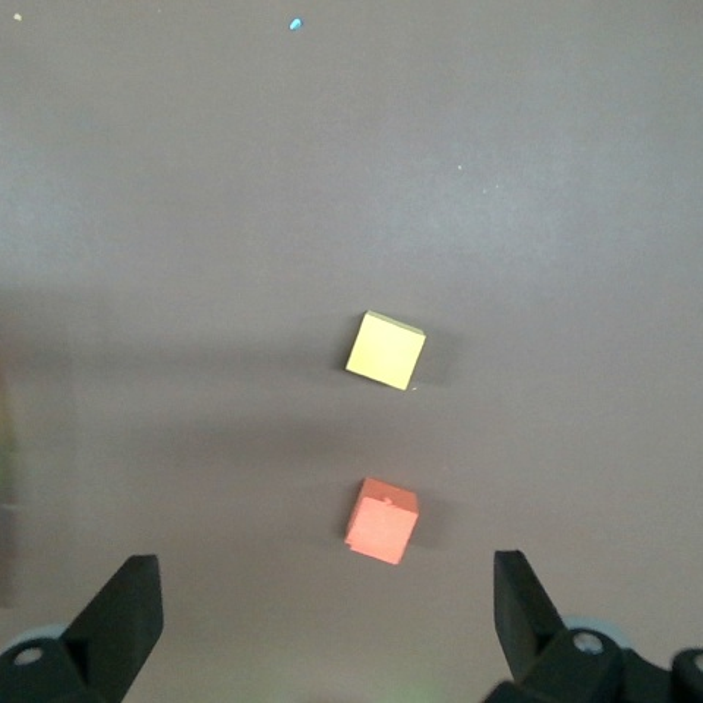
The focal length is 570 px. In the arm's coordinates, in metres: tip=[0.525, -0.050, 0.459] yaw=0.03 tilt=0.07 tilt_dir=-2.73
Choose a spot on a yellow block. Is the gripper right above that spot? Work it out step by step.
Yellow block: at (387, 347)
Going straight down, the gripper lands at: (376, 357)
Gap right in the image ≈ 0.010 m
Gap up in the image ≈ 0.009 m
Image right, in the arm's axes = (cos(yaw), sin(yaw)) = (cos(0.03), sin(0.03)) = (1.000, 0.030)
Image up, in the arm's axes = (-sin(yaw), cos(yaw)) = (-0.030, 1.000)
Move = gap right × image right + gap up × image up = 0.010 × (1.000, 0.030) + 0.009 × (-0.030, 1.000) = (0.010, 0.009) m
Goal = tip + move = (0.525, -0.050) + (0.010, 0.009) = (0.535, -0.041) m
Length of the move = √(0.010² + 0.009²) = 0.013 m
Lined up (within 0.02 m)? 0.013 < 0.02, so yes
